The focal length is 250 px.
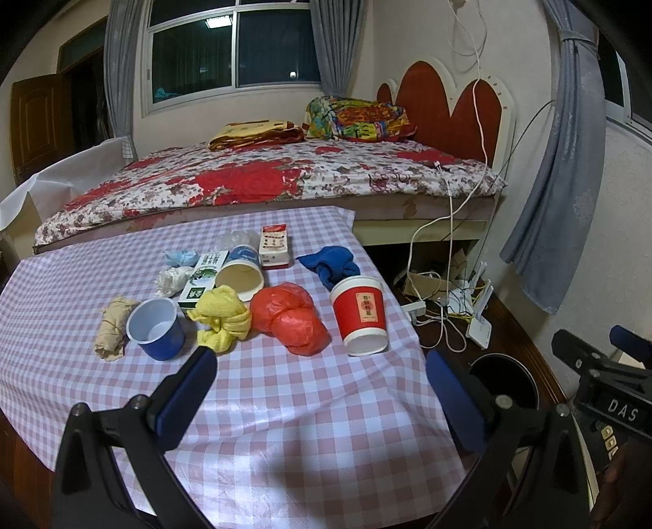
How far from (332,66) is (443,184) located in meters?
1.71

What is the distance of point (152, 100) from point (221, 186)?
6.694 ft

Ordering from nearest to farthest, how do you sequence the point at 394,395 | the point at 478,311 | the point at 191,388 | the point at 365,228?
the point at 191,388
the point at 394,395
the point at 365,228
the point at 478,311

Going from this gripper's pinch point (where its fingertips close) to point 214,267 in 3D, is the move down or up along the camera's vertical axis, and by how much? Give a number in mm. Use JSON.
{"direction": "up", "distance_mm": 50}

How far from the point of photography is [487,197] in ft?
2.55

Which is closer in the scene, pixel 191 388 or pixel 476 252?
pixel 191 388

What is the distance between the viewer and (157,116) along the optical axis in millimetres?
1530

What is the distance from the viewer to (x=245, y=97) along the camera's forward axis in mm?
1663

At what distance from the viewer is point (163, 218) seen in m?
0.61

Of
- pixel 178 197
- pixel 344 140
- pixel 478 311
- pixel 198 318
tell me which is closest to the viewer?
pixel 198 318

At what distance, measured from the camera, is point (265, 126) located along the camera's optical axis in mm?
1132

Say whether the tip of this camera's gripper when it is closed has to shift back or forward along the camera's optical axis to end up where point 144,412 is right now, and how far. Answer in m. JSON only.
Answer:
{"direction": "back", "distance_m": 0.072}

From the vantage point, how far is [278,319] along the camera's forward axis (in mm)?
291

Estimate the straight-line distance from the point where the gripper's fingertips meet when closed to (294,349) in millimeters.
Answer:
172

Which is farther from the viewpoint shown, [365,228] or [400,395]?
[365,228]

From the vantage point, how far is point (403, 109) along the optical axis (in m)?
1.24

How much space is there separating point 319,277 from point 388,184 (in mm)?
454

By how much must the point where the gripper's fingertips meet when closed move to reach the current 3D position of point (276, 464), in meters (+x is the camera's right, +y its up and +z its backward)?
(-0.035, -0.121, -0.030)

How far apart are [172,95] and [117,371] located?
7.929ft

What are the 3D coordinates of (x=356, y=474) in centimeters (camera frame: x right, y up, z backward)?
(3.0, -16.1, -15.4)

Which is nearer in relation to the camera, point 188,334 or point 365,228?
point 188,334

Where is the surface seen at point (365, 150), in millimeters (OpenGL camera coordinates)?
(218, 592, -1051)

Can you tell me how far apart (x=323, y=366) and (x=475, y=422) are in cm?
23.5

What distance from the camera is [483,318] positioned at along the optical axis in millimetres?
853

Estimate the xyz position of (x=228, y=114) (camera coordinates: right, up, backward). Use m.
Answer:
(-0.778, 1.398, -1.714)

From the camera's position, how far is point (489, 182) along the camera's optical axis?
0.73m

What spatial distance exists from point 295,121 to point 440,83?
53.02 inches
